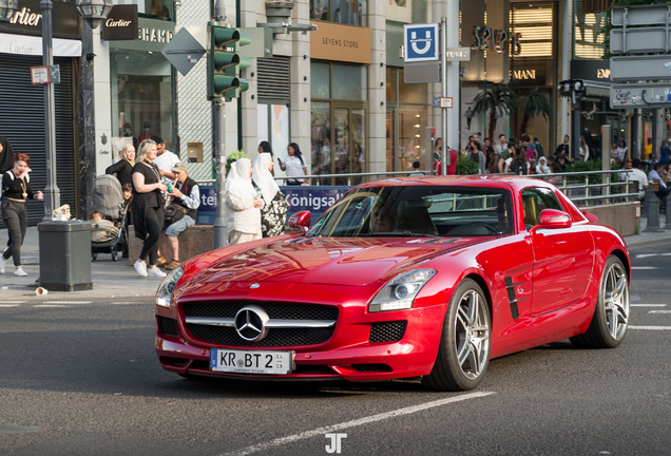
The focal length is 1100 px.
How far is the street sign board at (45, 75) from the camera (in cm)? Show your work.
Opposite edges: (30, 75), (60, 73)
Actual size ≈ 38.9 cm
Size in pixels = √((60 − 30)² + (75 − 73)²) = 30 px
Distance = focal length × actual size ÷ size in pixels = 1100 × 38.9 ÷ 30 = 1426.3 cm
